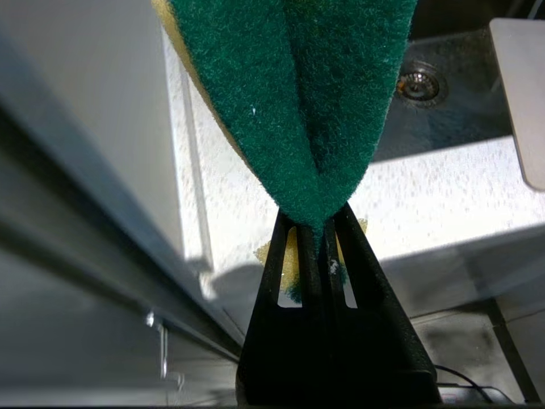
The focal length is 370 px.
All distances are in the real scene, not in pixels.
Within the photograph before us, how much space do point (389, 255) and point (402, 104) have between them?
45.3cm

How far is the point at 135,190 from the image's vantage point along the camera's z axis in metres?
0.20

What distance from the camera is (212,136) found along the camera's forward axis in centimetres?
39.1

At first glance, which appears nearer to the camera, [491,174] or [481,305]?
[491,174]

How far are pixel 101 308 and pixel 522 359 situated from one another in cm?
114.4

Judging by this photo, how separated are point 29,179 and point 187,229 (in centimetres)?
12.7

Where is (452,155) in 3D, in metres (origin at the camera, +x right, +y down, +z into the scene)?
(0.186, -0.051, 0.375)

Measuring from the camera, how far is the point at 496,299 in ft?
3.36

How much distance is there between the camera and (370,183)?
0.37 meters

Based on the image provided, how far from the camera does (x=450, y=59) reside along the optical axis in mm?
742

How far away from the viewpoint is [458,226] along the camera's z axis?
1.126ft

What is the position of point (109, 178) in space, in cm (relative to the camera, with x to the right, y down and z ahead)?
(-7.6, -1.2, 17.4)

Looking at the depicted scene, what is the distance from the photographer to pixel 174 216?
271 mm

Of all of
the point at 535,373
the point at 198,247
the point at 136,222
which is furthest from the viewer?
the point at 535,373

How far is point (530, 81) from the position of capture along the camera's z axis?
41.4 centimetres

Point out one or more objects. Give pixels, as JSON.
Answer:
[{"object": "green-and-yellow sponge", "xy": [294, 96]}]

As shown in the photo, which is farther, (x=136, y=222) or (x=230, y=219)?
(x=230, y=219)
